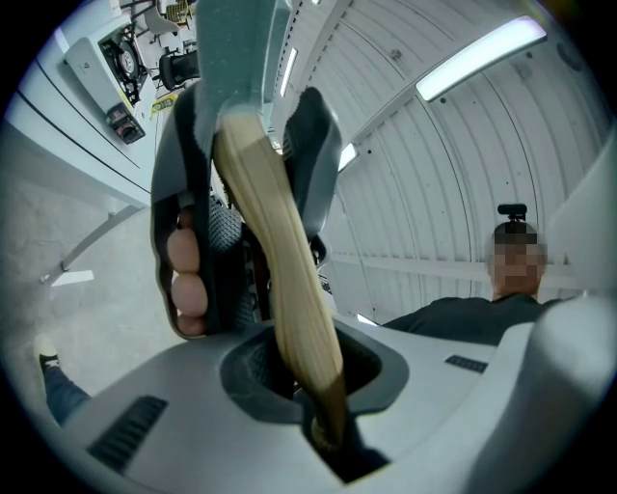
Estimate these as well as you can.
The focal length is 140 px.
Q: Does the point at (342, 235) or the point at (347, 175) sit farther from the camera? Answer in JSON.
A: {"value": "point at (342, 235)"}
Q: Which of these two is further from the camera: the point at (406, 206), the point at (383, 284)? Answer in JSON.
A: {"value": "point at (383, 284)"}
Q: How far does the camera sit from the point at (425, 272)? Answer in feet. Answer in JSON.
A: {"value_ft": 5.2}
